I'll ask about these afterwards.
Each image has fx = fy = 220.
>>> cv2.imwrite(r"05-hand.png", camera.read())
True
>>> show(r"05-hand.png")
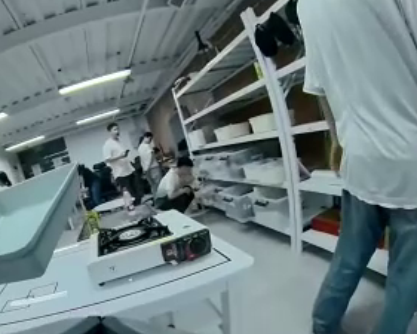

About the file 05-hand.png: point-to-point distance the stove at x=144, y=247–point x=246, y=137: 193 cm
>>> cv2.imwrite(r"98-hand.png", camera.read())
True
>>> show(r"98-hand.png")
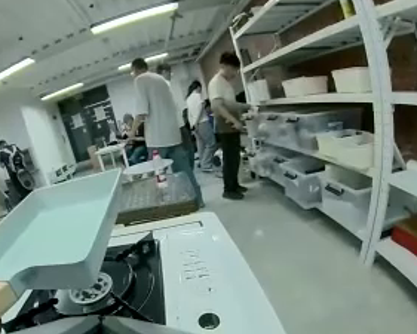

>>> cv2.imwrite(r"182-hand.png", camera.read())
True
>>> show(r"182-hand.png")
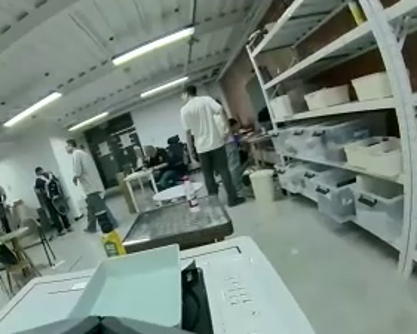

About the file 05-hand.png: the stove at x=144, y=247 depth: 53 cm
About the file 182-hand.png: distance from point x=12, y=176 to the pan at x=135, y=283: 562 cm
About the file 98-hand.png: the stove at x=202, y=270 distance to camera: 30 cm
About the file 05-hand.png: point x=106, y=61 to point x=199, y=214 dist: 303 cm
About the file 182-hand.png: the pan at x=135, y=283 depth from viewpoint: 37 cm
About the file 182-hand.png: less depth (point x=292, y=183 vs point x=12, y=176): Point x=292, y=183
